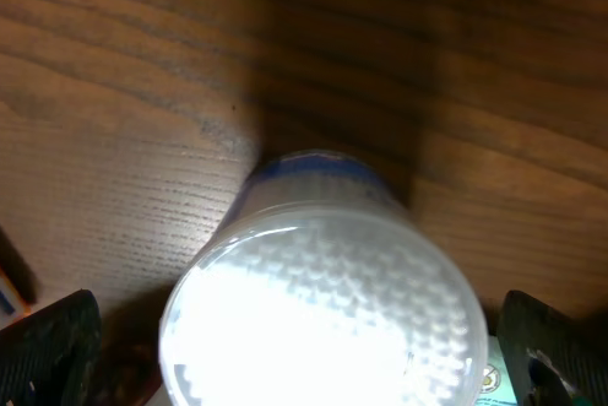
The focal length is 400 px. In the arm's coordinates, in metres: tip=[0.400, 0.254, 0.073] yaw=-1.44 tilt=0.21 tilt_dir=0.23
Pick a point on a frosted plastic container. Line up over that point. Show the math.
Frosted plastic container: at (324, 314)
Where the gripper would land: (293, 327)
Gap right in the picture ≈ 0.007 m
Gap up in the picture ≈ 0.003 m
Picture right, in the arm's axes = (cos(yaw), sin(yaw)) = (cos(-1.44), sin(-1.44)) = (0.130, -0.991)
Picture up, in the arm's axes = (-sin(yaw), cos(yaw)) = (0.991, 0.130)
Move = gap right · picture right + gap up · picture up = 0.007 · (0.130, -0.991) + 0.003 · (0.991, 0.130) = (0.004, -0.007) m
Target = tip + move = (0.400, 0.254) + (0.004, -0.007) = (0.404, 0.247) m
Length of the move = √(0.004² + (-0.007)²) = 0.008 m
Lined up already (within 0.02 m)? 0.008 < 0.02, so yes
